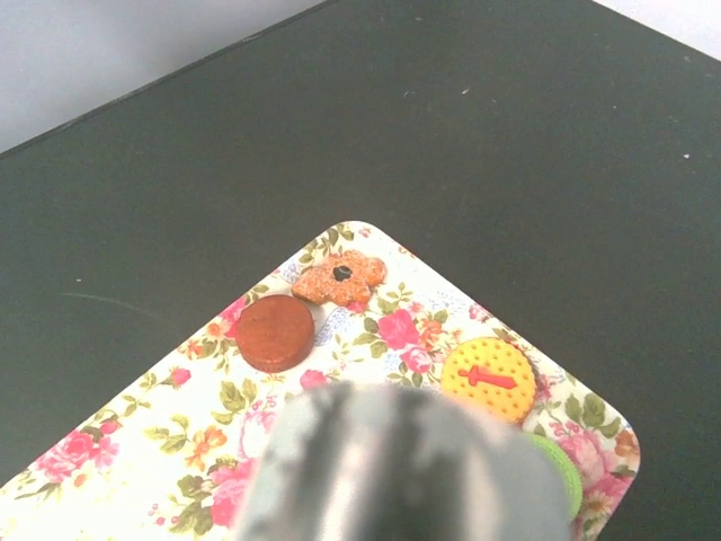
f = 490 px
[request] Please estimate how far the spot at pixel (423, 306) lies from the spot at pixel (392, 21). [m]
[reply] ~0.314 m
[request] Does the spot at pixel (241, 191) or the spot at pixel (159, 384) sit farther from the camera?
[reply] the spot at pixel (241, 191)
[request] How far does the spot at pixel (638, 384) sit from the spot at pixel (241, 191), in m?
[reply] ~0.283 m
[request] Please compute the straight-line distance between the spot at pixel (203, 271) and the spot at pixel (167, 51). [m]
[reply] ~0.295 m
